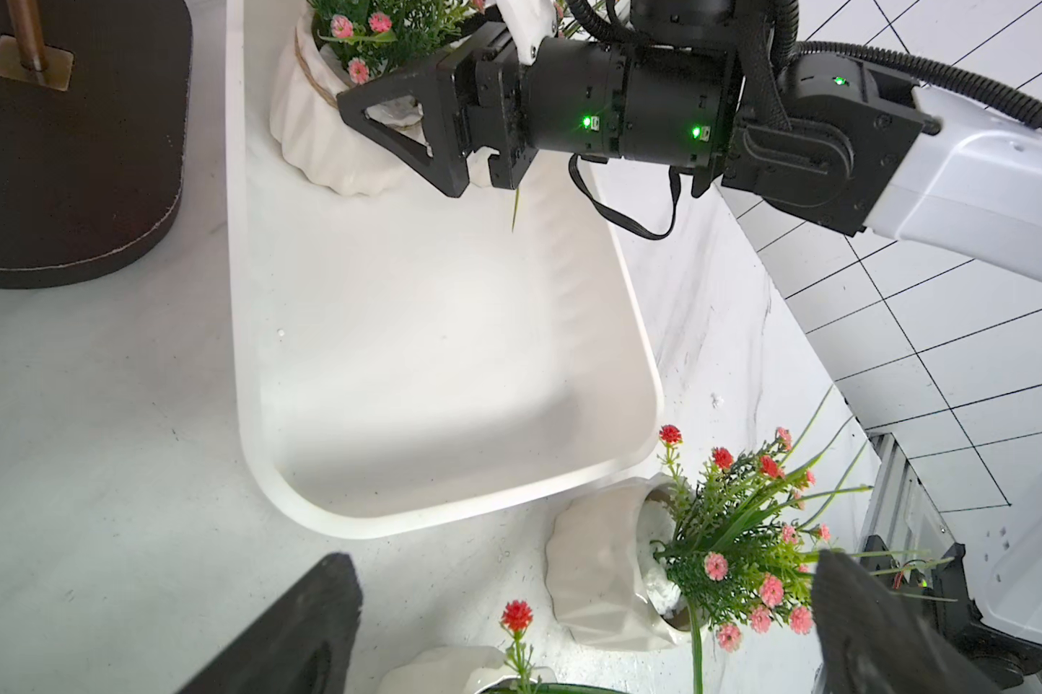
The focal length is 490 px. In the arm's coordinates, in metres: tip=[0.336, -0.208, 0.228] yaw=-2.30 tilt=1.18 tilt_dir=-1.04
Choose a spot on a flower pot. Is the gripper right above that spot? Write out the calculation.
Flower pot: at (597, 587)
Going straight down, the gripper lands at: (312, 624)
Gap right in the picture ≈ 0.137 m
Gap up in the picture ≈ 0.019 m
Picture right, in the arm's axes = (cos(yaw), sin(yaw)) = (cos(-2.30), sin(-2.30)) = (-0.666, -0.746)
Picture up, in the arm's axes = (-sin(yaw), cos(yaw)) = (0.746, -0.666)
Move = gap right × picture right + gap up × picture up = 0.137 × (-0.666, -0.746) + 0.019 × (0.746, -0.666) = (-0.077, -0.115) m
New position = tip + move = (0.336, -0.208) + (-0.077, -0.115) = (0.259, -0.323) m
Distance to move = √((-0.077)² + (-0.115)²) = 0.138 m
Lined up (within 0.02 m)? 0.138 ≥ 0.02, so no
